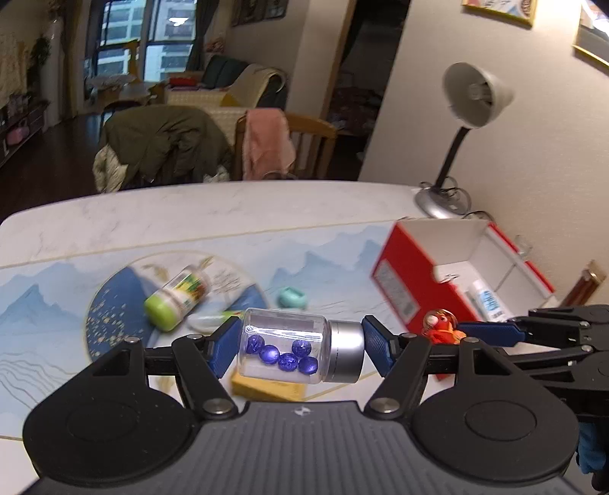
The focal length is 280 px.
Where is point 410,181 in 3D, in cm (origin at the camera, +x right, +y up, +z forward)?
(44.0, 29.4, 107.2)

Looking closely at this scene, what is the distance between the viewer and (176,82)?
2.667 metres

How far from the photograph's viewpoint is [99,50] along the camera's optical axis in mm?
2644

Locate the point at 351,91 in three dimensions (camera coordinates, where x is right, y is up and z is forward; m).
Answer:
(0.727, 2.361, 3.627)

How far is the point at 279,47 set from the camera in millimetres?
1866

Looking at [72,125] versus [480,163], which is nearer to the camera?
[480,163]

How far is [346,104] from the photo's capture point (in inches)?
136.40

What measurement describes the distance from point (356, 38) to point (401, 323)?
5.184 metres

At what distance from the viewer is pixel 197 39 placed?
3276 millimetres

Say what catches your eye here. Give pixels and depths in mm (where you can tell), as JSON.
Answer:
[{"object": "clear jar", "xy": [282, 343]}, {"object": "red figurine", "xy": [442, 328], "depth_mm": 193}]

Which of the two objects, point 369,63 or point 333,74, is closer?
point 333,74

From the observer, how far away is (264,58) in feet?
7.021

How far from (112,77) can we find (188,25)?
1.904m

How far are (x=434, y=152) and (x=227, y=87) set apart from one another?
229.3 cm

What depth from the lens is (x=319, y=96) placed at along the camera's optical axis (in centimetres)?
196.1

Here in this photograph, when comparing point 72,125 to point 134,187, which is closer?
point 134,187

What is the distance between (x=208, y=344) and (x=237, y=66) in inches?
122.93

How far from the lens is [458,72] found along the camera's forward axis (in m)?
0.424
